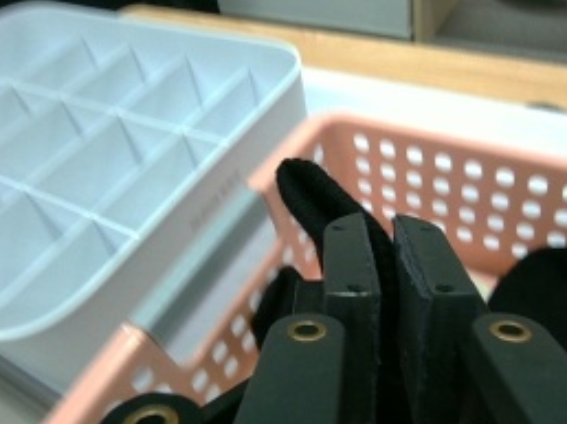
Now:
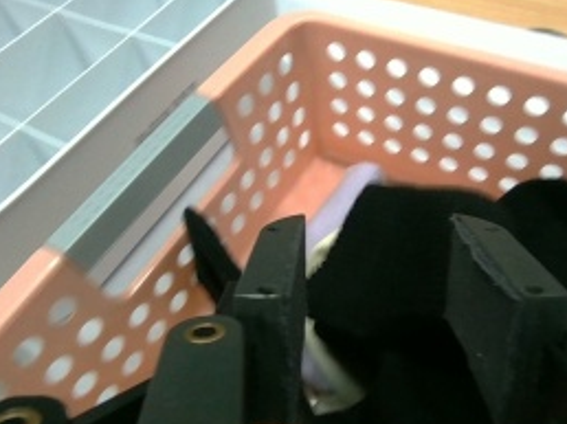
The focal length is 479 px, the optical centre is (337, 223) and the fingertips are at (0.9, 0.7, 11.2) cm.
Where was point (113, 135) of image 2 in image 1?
[174, 221]
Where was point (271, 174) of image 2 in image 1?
[308, 250]
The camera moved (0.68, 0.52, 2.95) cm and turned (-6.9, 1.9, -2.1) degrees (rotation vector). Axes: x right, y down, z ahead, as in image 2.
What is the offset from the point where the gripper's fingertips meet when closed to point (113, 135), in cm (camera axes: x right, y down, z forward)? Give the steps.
Same point in image 1: (174, 221)
Lens distortion: small
Without the rotation = (174, 221) rotated by (6.9, -1.9, 2.1) degrees = (156, 156)
Parallax in x = 156 - 113 = 43 px
Pixels from centre = 156 - 337 = -181 px
Depth = (focal length * move right - pixels from centre * move ahead) / parallax = (479 * 0.68 - (-181) * 2.95) / 43 = (325.72 - (-533.95)) / 43 = 859.67 / 43 = 20.0 cm
Right of the camera = (x - centre x) * depth / focal length = (113 - 337) * 20.0 / 479 = -9.4 cm
Down from the camera = (y - centre y) * depth / focal length = (135 - 223) * 20.0 / 479 = -3.7 cm
From the fingertips = (right, down, depth) - fingertips = (-9.4, -3.7, 20.0) - (0.9, 0.7, 11.2) = (-10.3, -4.4, 8.8) cm
Between the fingers? no
